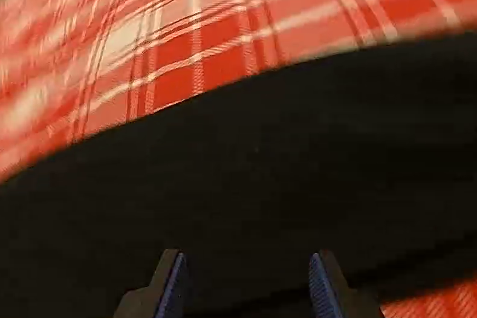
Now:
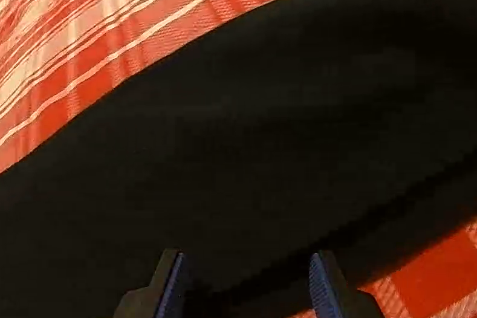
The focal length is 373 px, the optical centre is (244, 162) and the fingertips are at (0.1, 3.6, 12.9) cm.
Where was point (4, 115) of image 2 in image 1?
[112, 69]
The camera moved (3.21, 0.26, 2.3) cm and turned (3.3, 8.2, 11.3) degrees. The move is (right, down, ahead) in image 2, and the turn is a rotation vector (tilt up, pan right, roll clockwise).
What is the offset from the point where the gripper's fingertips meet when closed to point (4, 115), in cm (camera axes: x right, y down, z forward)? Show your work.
In image 1: (112, 69)
Lens distortion: too large to triangulate
Depth ≈ 27.4 cm
Right of the camera ≈ -20.9 cm
Down from the camera ≈ -4.1 cm
From the fingertips = (right, down, depth) - fingertips = (-20.9, -4.1, 27.4) - (0.1, 3.6, 12.9) = (-21.0, -7.7, 14.5) cm
If I closed now, would that point be between the fingertips? no
